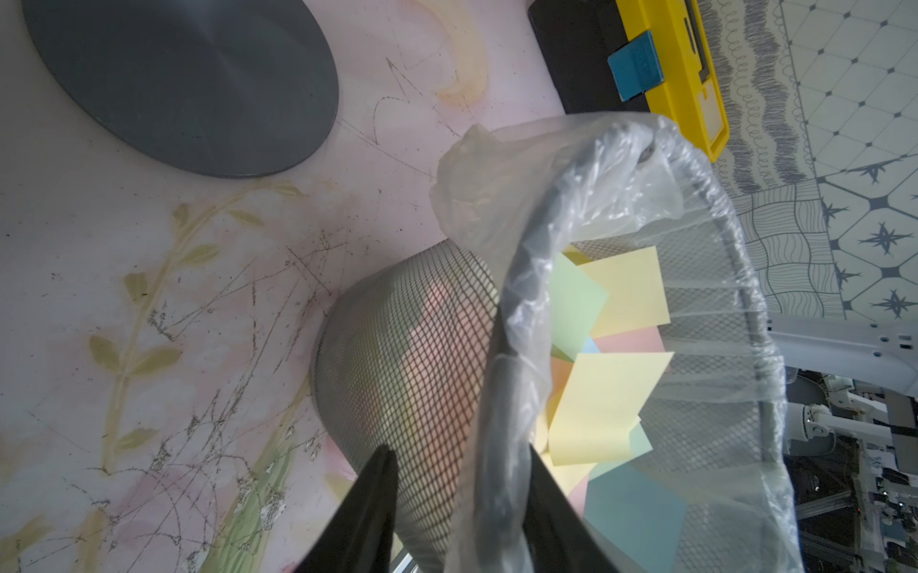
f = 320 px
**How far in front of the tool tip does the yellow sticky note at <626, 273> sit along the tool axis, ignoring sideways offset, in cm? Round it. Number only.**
13

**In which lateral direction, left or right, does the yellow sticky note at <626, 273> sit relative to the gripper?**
right

